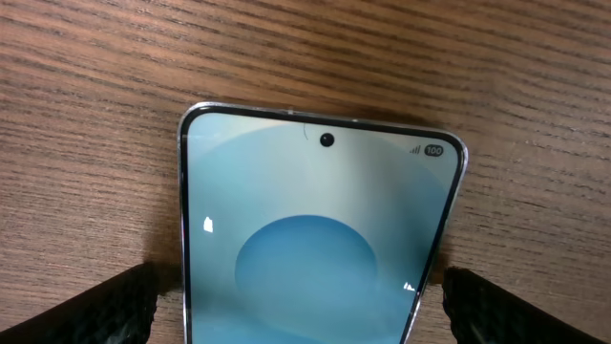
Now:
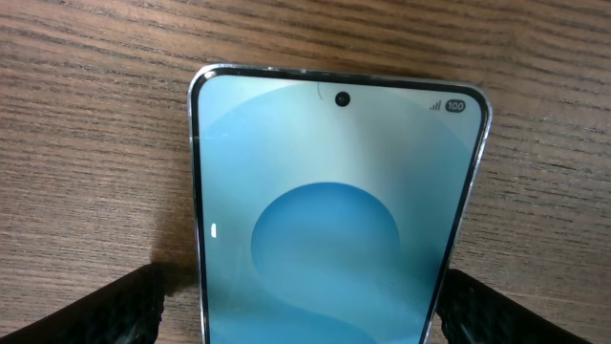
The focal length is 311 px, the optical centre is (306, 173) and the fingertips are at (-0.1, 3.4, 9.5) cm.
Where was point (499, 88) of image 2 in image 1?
[477, 131]
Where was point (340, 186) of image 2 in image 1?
[323, 219]
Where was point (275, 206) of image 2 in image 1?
[261, 234]
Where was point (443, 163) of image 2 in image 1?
[421, 201]
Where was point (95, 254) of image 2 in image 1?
[82, 271]
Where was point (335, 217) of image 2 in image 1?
[318, 246]
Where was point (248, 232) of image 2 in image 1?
[233, 257]
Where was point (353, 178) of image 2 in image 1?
[336, 212]
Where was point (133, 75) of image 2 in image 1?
[124, 105]
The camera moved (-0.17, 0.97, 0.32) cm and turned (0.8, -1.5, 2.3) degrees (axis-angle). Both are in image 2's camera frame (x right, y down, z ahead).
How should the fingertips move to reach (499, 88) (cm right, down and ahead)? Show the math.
In image 1: (477, 131)
Lens distortion: small
With the camera's turn undone = (477, 131) rotated by (-0.8, 1.5, -2.3) degrees = (486, 128)
Parallax in y = 128 - 88 = 40 px
Pixels from centre = 128 - 173 = -45 px
Depth = (focal length * move down - pixels from centre * move ahead) / parallax = (311 * 0.97 - (-45) * 0.32) / 40 = (301.67 - (-14.4)) / 40 = 316.07 / 40 = 7.9 cm
Right of the camera = (x - centre x) * depth / focal length = (499 - 306) * 7.9 / 311 = 4.9 cm
Down from the camera = (y - centre y) * depth / focal length = (88 - 173) * 7.9 / 311 = -2.2 cm
Offset = (right, down, depth) - fingertips = (4.9, -2.2, 7.9) - (-0.1, 3.4, 9.5) = (5.0, -5.6, -1.6) cm
Is that point where the fingertips would close? no
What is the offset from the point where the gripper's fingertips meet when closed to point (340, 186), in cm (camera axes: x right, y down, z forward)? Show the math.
In image 1: (323, 219)
Lens distortion: small
With the camera's turn undone = (323, 219) rotated by (-0.8, 1.5, -2.3) degrees = (333, 223)
Parallax in y = 223 - 186 = 37 px
Pixels from centre = 223 - 173 = 50 px
Depth = (focal length * move down - pixels from centre * move ahead) / parallax = (311 * 0.97 - 50 * 0.32) / 37 = (301.67 - 16) / 37 = 285.67 / 37 = 7.7 cm
Right of the camera = (x - centre x) * depth / focal length = (340 - 306) * 7.7 / 311 = 0.8 cm
Down from the camera = (y - centre y) * depth / focal length = (186 - 173) * 7.7 / 311 = 0.3 cm
Offset = (right, down, depth) - fingertips = (0.8, 0.3, 7.7) - (-0.1, 3.4, 9.5) = (0.9, -3.1, -1.8) cm
Is that point where the fingertips would close? no
